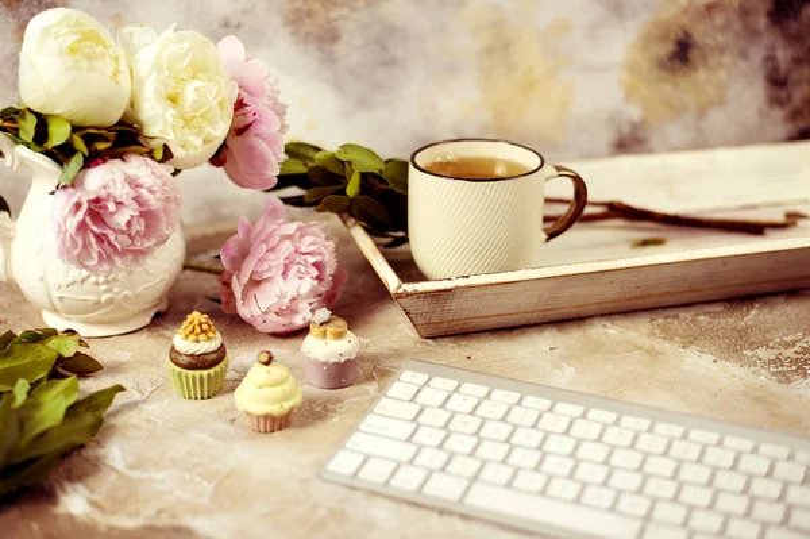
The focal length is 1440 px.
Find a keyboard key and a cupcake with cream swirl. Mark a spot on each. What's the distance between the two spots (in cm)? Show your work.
Keyboard key: at (381, 446), depth ~ 79.5 cm
Cupcake with cream swirl: at (197, 358), depth ~ 84.9 cm
Gap in the image plane ~ 11.8 cm
Depth gap = 84.9 - 79.5 = 5.4 cm
Distance = sqrt(gap in the image plane**2 + depth gap**2) = sqrt(11.8**2 + 5.4**2) = 13.0 cm
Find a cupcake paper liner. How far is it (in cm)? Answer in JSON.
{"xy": [199, 380], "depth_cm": 85.2}
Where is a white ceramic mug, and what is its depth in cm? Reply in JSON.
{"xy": [482, 211], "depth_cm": 93.7}
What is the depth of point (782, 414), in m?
0.847
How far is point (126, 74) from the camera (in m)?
0.858
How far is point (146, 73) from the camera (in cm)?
85.9
